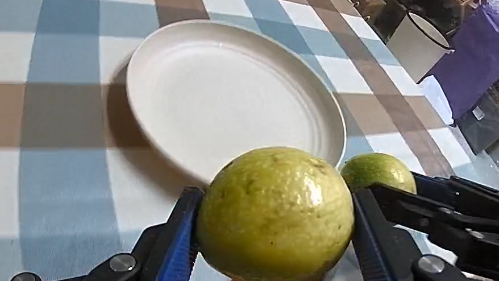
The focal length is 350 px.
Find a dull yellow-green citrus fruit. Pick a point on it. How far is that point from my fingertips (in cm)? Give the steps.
Where the fingertips would meet: pixel (277, 197), depth ≈ 13.1 cm
Dull yellow-green citrus fruit: pixel (275, 214), depth ≈ 9.6 cm
Ahead = object depth - fingertip depth = 9.6 - 13.1 = -3.5 cm
Right of the fingertips ≈ 0.0 cm
Down from the fingertips ≈ -0.4 cm
Total distance = √(ahead² + right² + down²) = √((-3.5)² + 0.0² + (-0.4)²) = 3.5 cm
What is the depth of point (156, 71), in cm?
30.8
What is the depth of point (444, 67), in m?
1.53
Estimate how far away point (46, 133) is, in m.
0.22
